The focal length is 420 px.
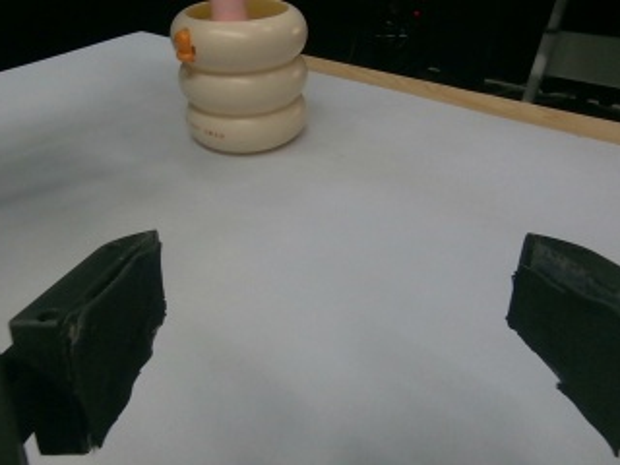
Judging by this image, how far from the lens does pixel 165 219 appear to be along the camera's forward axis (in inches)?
10.84

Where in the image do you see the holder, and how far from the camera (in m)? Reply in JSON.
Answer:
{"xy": [243, 82], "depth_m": 0.300}

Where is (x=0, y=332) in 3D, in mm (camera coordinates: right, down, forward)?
(-157, 51, 206)

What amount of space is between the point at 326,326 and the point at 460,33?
1.799 m

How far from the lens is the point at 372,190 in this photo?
299 millimetres

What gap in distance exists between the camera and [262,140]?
32.9 cm

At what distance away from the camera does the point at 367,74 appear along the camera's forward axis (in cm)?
52.7

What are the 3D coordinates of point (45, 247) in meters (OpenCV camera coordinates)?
(-0.165, 0.009, 0.256)

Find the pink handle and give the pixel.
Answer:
(227, 6)

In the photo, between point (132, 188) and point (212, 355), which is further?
point (132, 188)

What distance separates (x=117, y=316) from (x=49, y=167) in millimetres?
318

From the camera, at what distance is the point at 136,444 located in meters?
0.165

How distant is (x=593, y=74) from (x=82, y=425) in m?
1.773

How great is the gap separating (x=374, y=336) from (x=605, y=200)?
0.199 m

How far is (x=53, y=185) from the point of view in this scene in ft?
1.014

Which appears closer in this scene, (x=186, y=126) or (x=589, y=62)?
(x=186, y=126)

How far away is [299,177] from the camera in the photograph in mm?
313

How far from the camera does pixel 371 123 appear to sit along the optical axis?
1.253 feet

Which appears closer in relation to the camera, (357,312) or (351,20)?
(357,312)
